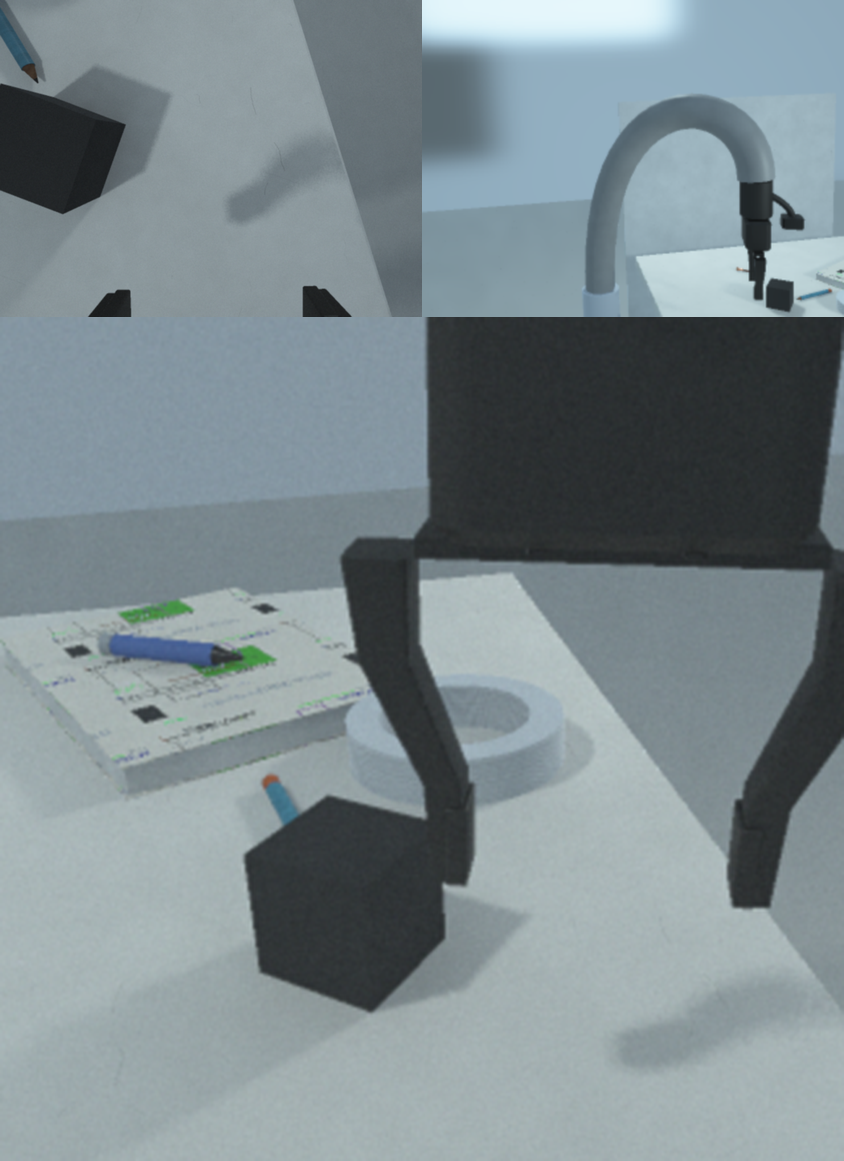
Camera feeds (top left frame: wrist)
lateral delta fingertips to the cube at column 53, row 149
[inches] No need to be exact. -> left by 3 in
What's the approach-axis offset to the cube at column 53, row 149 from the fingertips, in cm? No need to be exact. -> 3 cm
